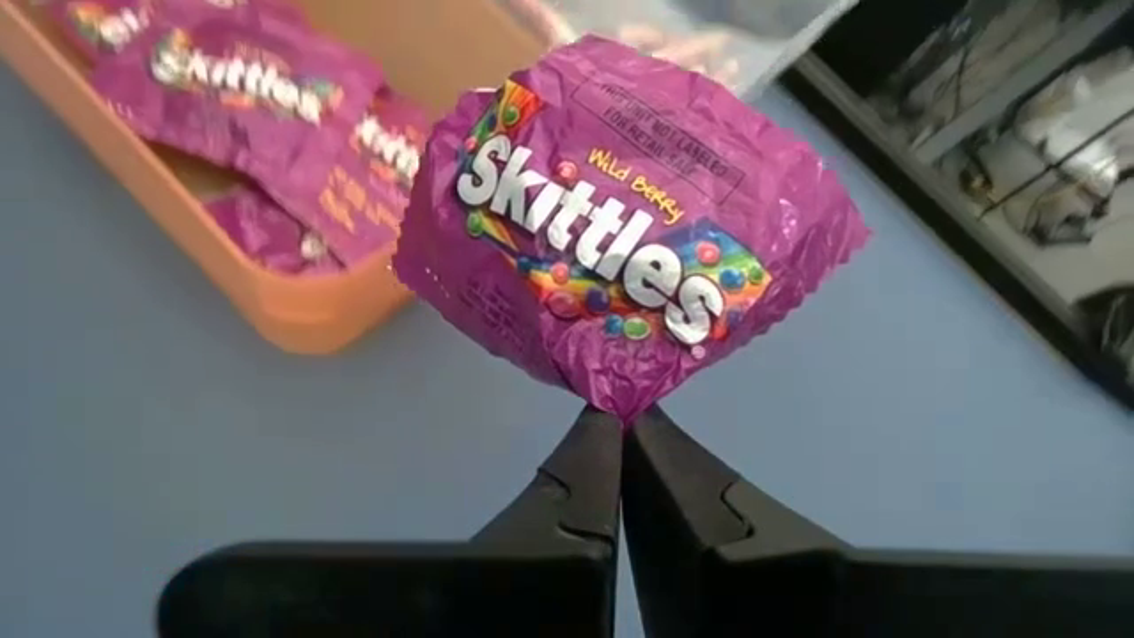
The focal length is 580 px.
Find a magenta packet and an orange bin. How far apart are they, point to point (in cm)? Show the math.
Magenta packet: at (631, 222), depth ≈ 10.0 cm
Orange bin: at (447, 45), depth ≈ 22.3 cm
Offset across the image ≈ 10.7 cm
Depth offset = 22.3 - 10.0 = 12.3 cm
Distance = √(offset across the image² + depth offset²) = √(10.7² + 12.3²) = 16.3 cm
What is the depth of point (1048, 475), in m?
0.316
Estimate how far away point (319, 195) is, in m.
0.208
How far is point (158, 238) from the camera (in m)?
0.191
